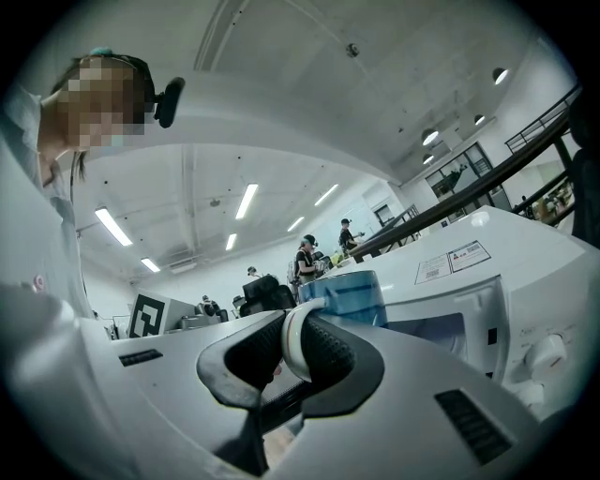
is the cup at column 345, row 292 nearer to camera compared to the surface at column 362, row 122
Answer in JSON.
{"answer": true}
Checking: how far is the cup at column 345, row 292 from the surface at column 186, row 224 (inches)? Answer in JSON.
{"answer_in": 168.9}
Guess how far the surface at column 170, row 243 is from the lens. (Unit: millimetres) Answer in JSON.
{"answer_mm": 3263}
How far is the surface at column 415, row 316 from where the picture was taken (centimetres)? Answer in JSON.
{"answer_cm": 11.7}
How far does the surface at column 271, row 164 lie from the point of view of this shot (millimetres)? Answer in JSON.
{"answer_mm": 3093}
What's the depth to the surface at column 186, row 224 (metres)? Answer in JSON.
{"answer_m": 3.122}
